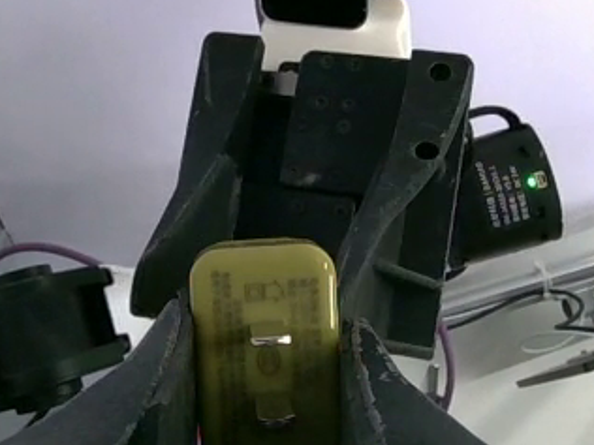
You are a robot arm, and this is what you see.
For pixel column 331, row 286 versus pixel column 207, row 160, the deeper object is pixel column 207, row 160.
The camera is separated from pixel column 517, row 85 by 75.5 centimetres.
Between pixel column 339, row 233 and pixel column 2, row 76, the one that comes first in depth is pixel column 339, row 233.
The distance from the camera to the plug at column 264, row 357 is 11.4 centimetres.
From the camera's viewpoint, the closer of pixel column 164, row 432 and pixel column 401, row 128 is pixel column 164, row 432.
The plug at column 264, row 357 and pixel column 2, row 76 sit about 66.2 centimetres from each other.
